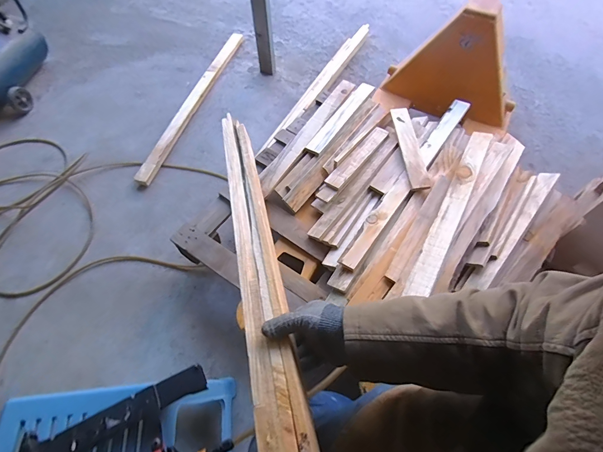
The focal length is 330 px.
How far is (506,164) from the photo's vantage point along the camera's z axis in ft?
3.50

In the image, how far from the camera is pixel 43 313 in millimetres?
1167

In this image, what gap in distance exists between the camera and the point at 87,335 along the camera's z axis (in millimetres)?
1103

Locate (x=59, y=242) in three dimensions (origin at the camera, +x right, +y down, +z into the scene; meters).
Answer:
(-0.945, 0.064, 1.284)

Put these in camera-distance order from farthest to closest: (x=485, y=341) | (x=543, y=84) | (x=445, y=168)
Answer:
(x=543, y=84)
(x=445, y=168)
(x=485, y=341)

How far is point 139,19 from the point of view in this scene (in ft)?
6.49

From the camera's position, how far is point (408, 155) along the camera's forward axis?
1.10m

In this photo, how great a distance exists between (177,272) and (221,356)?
34.9cm

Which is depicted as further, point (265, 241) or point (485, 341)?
point (265, 241)

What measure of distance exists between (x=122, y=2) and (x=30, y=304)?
1931 mm

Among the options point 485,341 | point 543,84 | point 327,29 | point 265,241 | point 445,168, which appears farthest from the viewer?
point 327,29

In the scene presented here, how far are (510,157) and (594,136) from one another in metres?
0.77

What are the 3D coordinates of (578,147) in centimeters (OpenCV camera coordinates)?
(121.3, -34.6, 144.1)

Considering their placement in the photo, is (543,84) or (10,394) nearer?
(10,394)

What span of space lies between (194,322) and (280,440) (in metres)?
0.82

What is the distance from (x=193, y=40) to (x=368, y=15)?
3.291 ft

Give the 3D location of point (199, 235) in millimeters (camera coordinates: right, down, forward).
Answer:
(-330, 32, 1068)

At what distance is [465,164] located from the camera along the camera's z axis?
1041 mm

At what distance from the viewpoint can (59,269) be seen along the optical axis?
4.087ft

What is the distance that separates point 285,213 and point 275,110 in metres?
0.71

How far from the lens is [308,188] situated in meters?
1.14

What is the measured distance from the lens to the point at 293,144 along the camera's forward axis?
118.1cm

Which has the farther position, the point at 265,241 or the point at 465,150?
the point at 465,150
